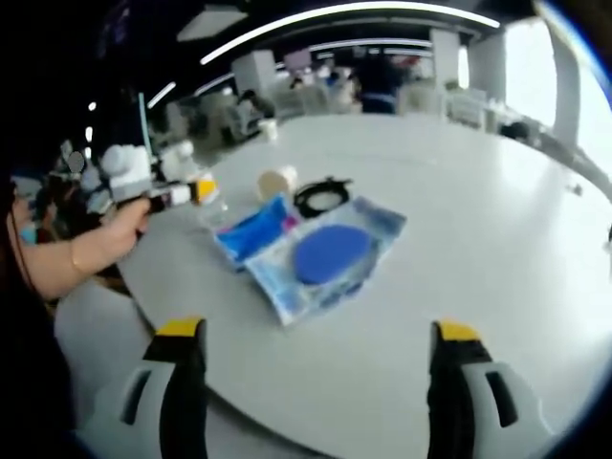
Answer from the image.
What's the spatial distance between point (210,192) and point (247,176)? Report lengths in meters.

0.255 meters

What's the spatial distance between point (371,341) and point (213,263)? Report lengths in meters.

0.260 meters

What's the spatial distance between point (453,141) and point (463,210)? Report lengths in meters.

0.452 meters

Compare the depth of point (453,141) and point (213,277); which is closer to the camera?

Point (213,277)

Point (371,341) is how far from the camera? Report lengths in meters.

0.182 meters

